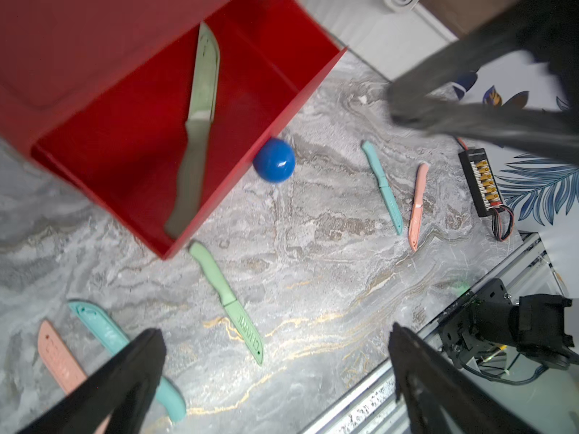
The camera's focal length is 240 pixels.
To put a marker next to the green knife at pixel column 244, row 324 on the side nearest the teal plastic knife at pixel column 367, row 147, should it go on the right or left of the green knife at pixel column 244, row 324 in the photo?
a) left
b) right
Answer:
b)
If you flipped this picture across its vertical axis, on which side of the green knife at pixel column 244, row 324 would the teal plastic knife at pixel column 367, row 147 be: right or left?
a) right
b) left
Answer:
b)
